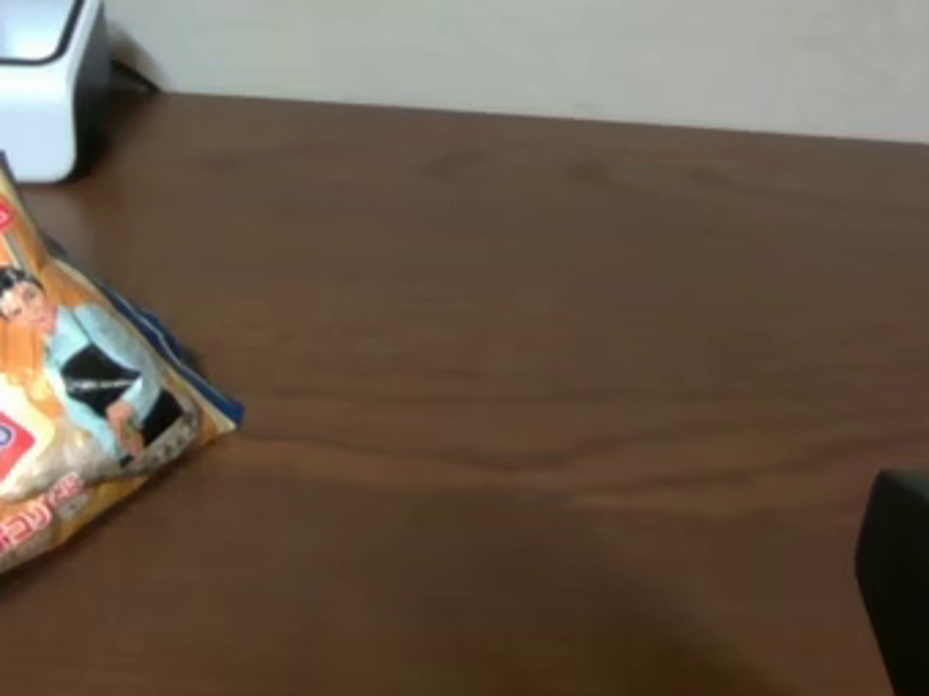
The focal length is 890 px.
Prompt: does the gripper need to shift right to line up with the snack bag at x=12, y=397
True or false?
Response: false

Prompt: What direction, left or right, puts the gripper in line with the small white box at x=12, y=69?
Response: left

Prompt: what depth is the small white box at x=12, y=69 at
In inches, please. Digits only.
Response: 18

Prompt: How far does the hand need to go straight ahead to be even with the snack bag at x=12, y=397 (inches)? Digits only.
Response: 6

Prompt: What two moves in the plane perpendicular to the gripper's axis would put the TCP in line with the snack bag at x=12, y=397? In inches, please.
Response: left 5; down 4

